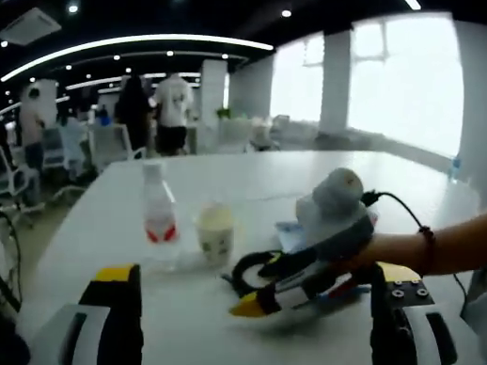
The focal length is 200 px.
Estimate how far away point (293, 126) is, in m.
2.836
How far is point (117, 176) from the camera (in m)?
0.676
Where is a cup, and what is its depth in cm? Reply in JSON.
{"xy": [215, 220], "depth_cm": 32.7}
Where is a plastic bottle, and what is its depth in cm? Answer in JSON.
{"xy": [159, 201], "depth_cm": 24.5}
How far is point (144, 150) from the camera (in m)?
2.095
